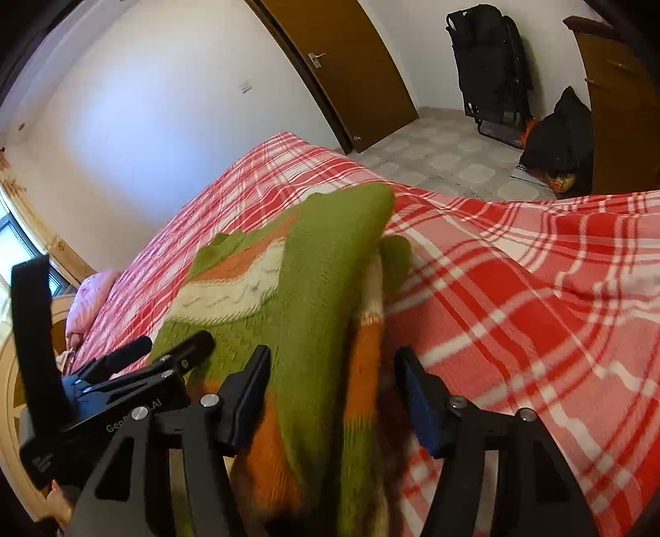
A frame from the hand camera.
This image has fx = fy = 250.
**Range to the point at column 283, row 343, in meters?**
0.10 meters

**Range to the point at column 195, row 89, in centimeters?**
137 centimeters

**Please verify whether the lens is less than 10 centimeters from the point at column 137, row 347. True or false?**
false

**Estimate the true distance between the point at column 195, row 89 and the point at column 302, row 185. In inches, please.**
81 inches

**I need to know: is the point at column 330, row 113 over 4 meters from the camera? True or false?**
false

